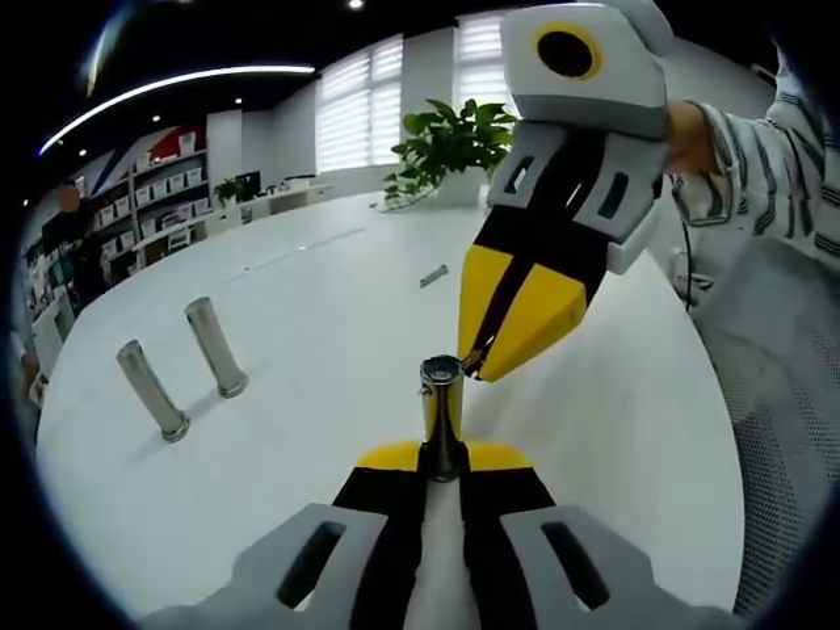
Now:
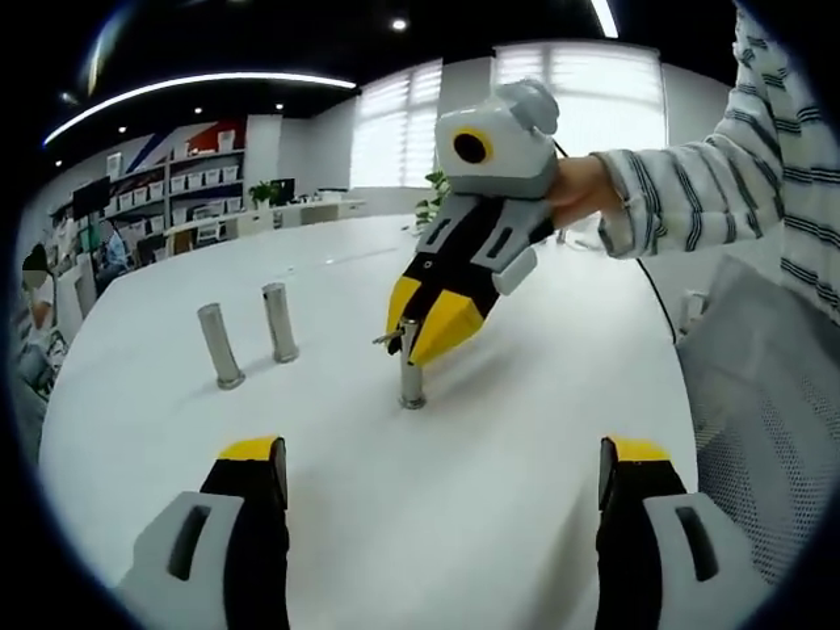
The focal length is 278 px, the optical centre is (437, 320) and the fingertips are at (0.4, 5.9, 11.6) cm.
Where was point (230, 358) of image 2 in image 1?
[165, 403]
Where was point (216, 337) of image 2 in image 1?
[142, 381]
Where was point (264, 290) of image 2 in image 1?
[186, 312]
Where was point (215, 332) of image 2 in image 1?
[140, 376]
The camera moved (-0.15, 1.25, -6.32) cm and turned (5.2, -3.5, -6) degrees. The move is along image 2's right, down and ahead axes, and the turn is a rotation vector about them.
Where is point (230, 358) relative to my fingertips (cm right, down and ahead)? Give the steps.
Match in image 1: (165, 403)
Lens distortion: too large to triangulate
Depth by eye ≈ 16.6 cm
Right of the camera ≈ -15.7 cm
Down from the camera ≈ 2.9 cm
From the fingertips = (right, down, depth) − fingertips = (-15.7, 2.9, 16.6) − (0.4, 5.9, 11.6) = (-16.1, -3.0, 5.0) cm
Would closing now pinch that exact spot? no
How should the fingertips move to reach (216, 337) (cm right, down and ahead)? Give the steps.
Match in image 1: (142, 381)
Lens distortion: too large to triangulate
Depth by eye ≈ 15.2 cm
Right of the camera ≈ -15.9 cm
Down from the camera ≈ 1.3 cm
From the fingertips = (right, down, depth) − fingertips = (-15.9, 1.3, 15.2) − (0.4, 5.9, 11.6) = (-16.3, -4.6, 3.6) cm
Would closing now pinch that exact spot? no
